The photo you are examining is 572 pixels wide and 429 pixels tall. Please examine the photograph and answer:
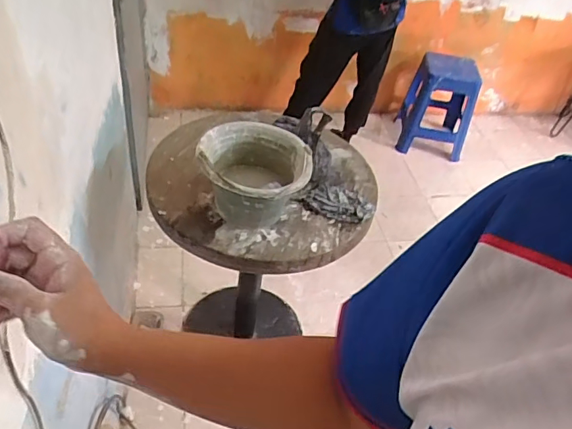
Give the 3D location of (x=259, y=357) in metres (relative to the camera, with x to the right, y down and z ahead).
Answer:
(-0.024, 0.130, 0.444)

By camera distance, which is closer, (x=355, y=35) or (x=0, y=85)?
(x=0, y=85)

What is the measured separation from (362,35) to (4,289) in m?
2.227

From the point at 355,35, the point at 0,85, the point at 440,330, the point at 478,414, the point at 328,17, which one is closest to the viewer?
the point at 478,414

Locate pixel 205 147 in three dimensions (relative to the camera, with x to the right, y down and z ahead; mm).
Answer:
(-185, -154, 1131)

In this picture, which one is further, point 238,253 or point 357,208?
point 357,208

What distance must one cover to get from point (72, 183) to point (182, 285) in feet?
3.542

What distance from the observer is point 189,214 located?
3.764 feet

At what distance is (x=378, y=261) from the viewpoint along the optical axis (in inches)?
85.55

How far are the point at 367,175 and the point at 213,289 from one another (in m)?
0.877

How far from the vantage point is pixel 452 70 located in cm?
259.3

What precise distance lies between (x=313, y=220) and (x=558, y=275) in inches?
38.43

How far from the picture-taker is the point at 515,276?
23.0cm

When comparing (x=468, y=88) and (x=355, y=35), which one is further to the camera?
(x=468, y=88)

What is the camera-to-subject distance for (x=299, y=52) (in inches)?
111.23

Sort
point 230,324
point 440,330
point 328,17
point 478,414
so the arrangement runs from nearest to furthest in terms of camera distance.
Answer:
point 478,414 → point 440,330 → point 230,324 → point 328,17

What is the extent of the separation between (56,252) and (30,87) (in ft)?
1.516

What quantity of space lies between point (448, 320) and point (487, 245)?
0.145 feet

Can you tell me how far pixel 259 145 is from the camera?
1.187 metres

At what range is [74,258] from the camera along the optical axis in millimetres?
396

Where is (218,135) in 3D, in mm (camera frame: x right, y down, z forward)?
(-158, -187, 1154)

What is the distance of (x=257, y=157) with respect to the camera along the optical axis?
1178 mm

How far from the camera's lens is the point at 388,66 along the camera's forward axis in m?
2.610
